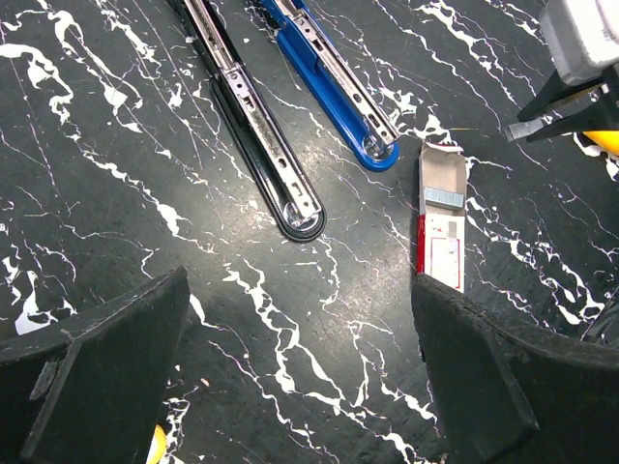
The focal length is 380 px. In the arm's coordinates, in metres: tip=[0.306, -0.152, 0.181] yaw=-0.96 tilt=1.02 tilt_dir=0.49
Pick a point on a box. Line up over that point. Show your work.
Box: pixel (441, 219)
Going straight down, the gripper lands at: (264, 284)
Offset right in the image: about 0.150 m
Offset up in the image: about 0.055 m
Image right, in the arm's axes = (cos(yaw), sin(yaw)) = (cos(-0.96), sin(-0.96)) = (0.574, -0.819)
Image up, in the arm's axes = (-sin(yaw), cos(yaw)) = (0.819, 0.574)
Move = offset right * image right + offset up * image up = 0.150 * (0.574, -0.819) + 0.055 * (0.819, 0.574) = (0.131, -0.091) m
Goal = tip + move = (0.306, -0.152) + (0.131, -0.091) = (0.437, -0.243) m
Distance to move = sqrt(0.131^2 + (-0.091)^2) = 0.160 m
Lined up already (within 0.02 m)? 0.160 >= 0.02, so no
